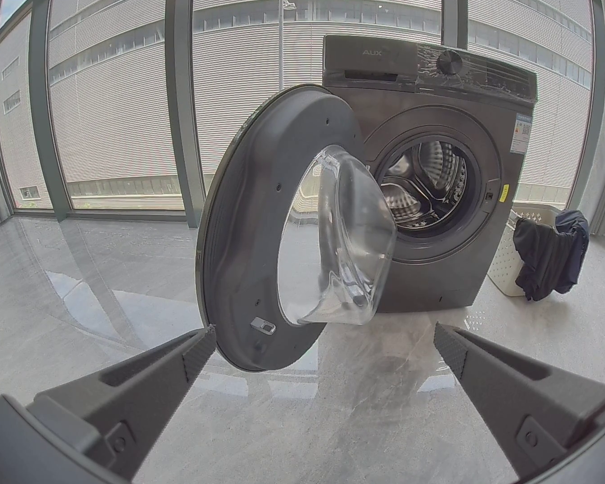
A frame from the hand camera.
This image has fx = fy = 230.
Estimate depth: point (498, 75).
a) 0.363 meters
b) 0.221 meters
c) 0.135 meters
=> a) 0.363 meters
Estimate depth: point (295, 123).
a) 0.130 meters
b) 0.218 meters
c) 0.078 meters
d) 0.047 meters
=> b) 0.218 meters
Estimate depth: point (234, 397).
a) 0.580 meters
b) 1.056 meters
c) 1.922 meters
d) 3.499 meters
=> a) 0.580 meters
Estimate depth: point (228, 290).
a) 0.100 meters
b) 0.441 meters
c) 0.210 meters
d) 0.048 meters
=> c) 0.210 meters
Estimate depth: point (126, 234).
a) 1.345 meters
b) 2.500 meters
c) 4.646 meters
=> a) 1.345 meters
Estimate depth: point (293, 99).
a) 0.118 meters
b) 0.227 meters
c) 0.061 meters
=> b) 0.227 meters
